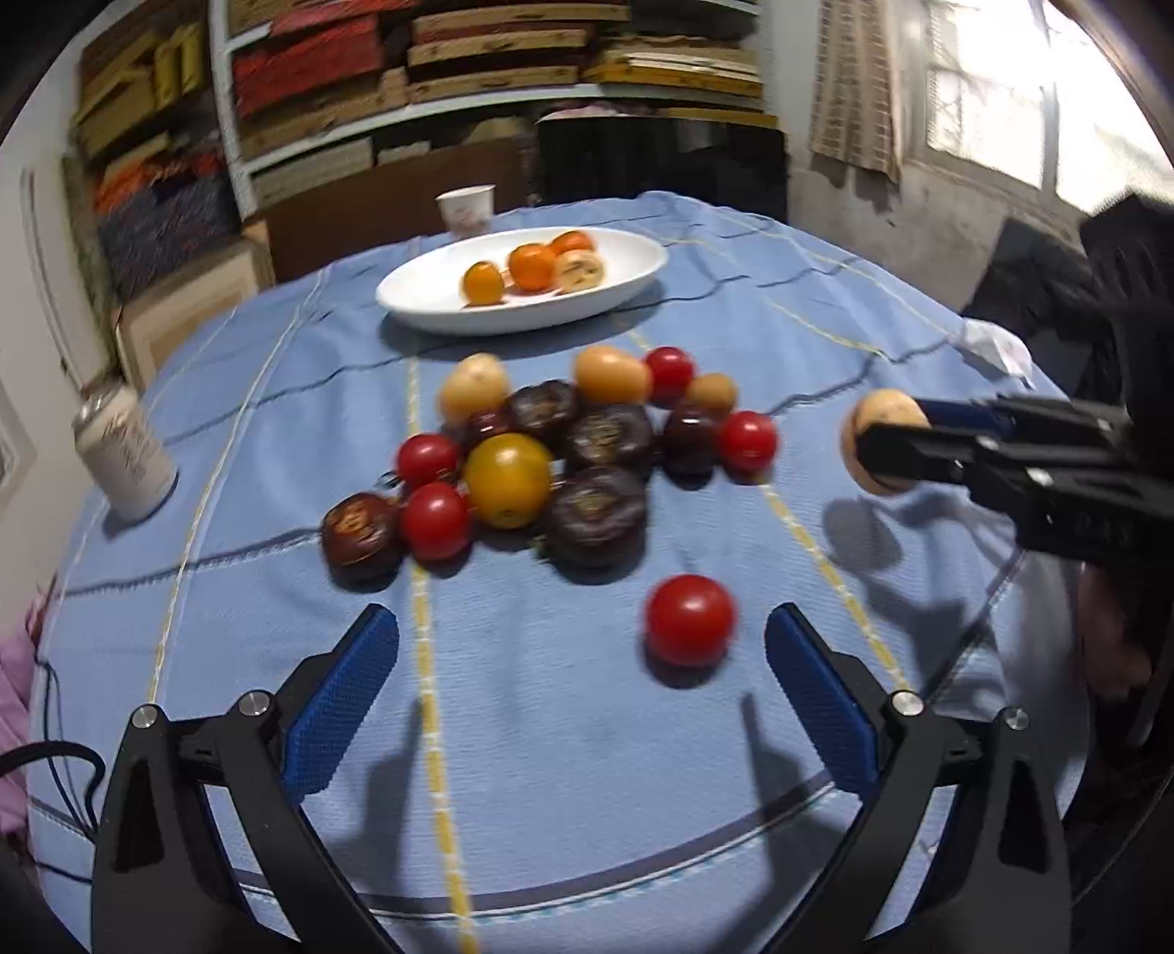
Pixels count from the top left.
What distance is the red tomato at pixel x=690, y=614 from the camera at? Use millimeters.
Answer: 125 mm.
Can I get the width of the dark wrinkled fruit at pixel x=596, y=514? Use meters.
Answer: 0.039 m.
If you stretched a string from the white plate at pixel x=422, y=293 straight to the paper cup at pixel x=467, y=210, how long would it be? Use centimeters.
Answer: 20.5 cm.
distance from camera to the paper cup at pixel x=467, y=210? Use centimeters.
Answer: 48.6 cm.
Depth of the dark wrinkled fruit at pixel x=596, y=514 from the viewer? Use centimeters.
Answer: 16.5 cm.
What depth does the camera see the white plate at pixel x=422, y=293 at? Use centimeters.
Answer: 37.4 cm.
